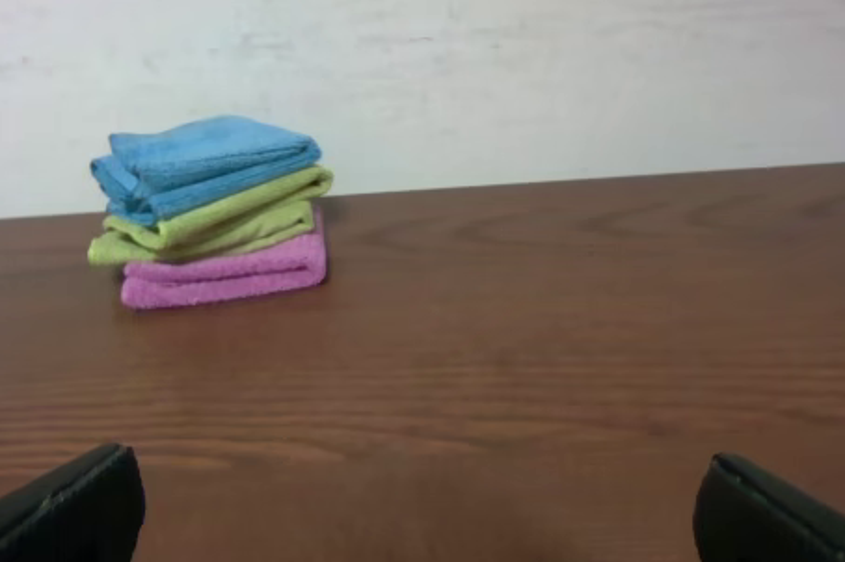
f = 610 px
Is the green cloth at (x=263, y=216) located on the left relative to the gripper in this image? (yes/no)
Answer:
Yes
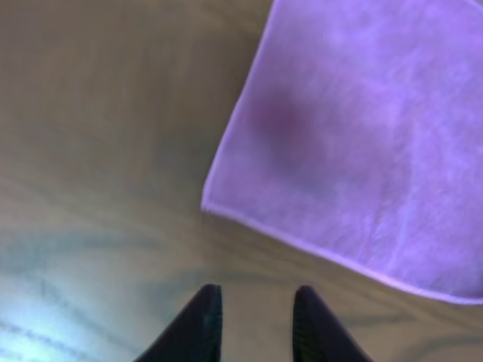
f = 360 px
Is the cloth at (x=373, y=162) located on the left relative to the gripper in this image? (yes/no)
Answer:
No
